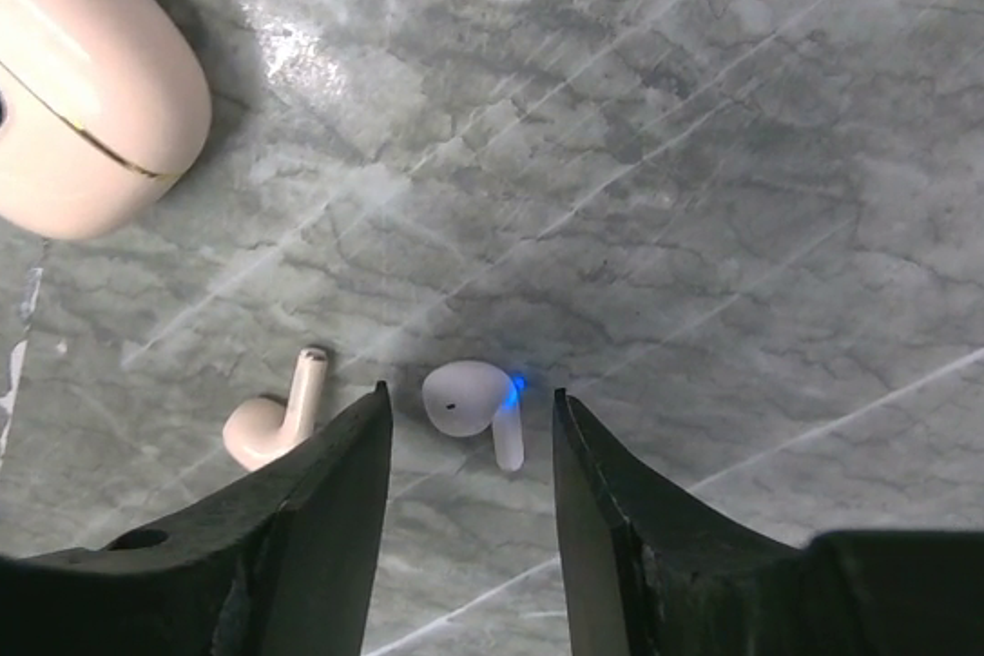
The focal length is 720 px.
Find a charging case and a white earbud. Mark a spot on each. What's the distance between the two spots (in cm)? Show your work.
Charging case: pixel (55, 95), depth ≈ 10.0 cm
White earbud: pixel (470, 397), depth ≈ 14.3 cm
Gap in the image plane ≈ 7.5 cm
Depth gap = 14.3 − 10.0 = 4.3 cm
Total distance = √(gap in the image plane² + depth gap²) = √(7.5² + 4.3²) = 8.6 cm
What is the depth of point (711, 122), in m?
0.12
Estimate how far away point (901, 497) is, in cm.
16.3
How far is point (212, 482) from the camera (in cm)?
17.4
